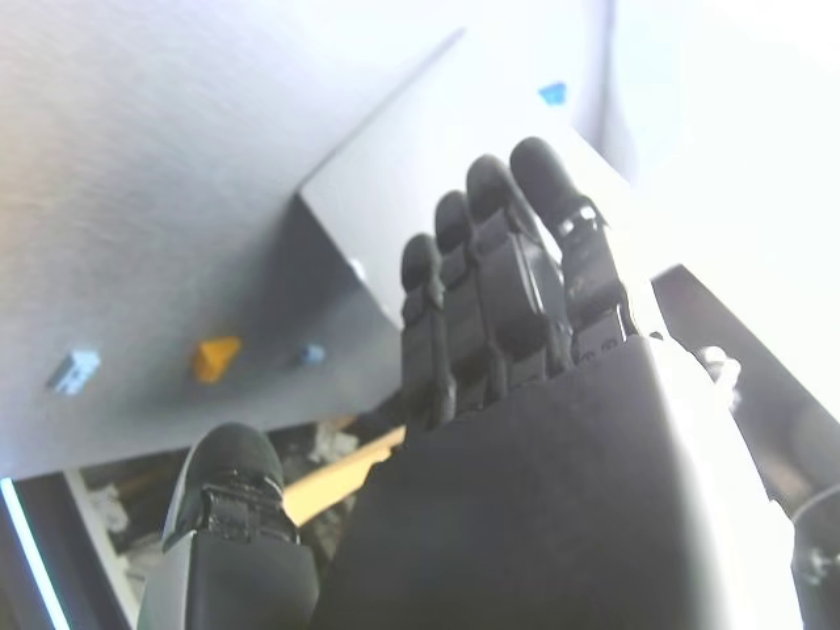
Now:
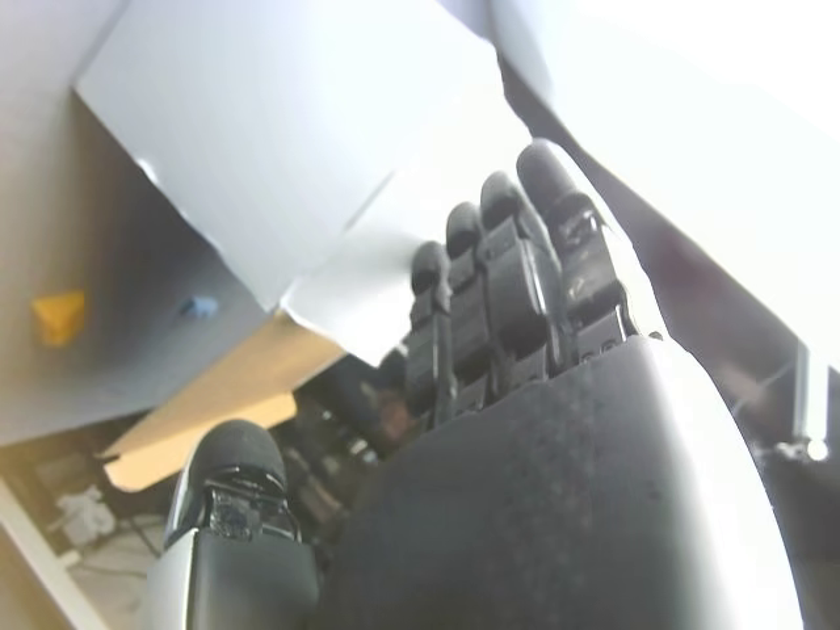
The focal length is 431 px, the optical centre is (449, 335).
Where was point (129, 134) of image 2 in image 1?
[344, 237]
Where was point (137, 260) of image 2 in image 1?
[285, 315]
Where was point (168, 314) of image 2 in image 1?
[287, 358]
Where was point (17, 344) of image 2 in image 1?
[175, 376]
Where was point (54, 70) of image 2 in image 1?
[289, 178]
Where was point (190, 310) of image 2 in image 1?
[303, 357]
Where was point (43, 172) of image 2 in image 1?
[252, 249]
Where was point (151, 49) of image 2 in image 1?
[373, 174]
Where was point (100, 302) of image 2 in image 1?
[246, 347]
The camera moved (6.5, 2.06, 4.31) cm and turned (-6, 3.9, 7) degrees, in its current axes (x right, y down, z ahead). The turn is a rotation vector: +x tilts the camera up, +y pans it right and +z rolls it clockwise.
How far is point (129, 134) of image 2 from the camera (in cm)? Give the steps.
Match in image 1: (344, 237)
Lens distortion: small
With the camera's turn undone = (344, 237) rotated by (6, -3.9, -7) degrees = (294, 202)
Parallax in x = 294 - 129 = 165 px
Pixels from centre = 294 - 449 = -155 px
Depth = (focal length × move right - pixels from centre × move ahead) / parallax = (431 × 6.5 - (-155) × 4.31) / 165 = (2801.5 - (-668.05)) / 165 = 3469.55 / 165 = 21.0 cm
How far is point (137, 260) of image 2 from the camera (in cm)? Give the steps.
Match in image 1: (285, 315)
Lens distortion: small
With the camera's turn undone = (285, 315) rotated by (6, -3.9, -7) degrees = (245, 291)
Parallax in x = 245 - 137 = 108 px
Pixels from centre = 245 - 449 = -204 px
Depth = (focal length × move right - pixels from centre × move ahead) / parallax = (431 × 6.5 - (-204) × 4.31) / 108 = (2801.5 - (-879.24)) / 108 = 3680.74 / 108 = 34.1 cm
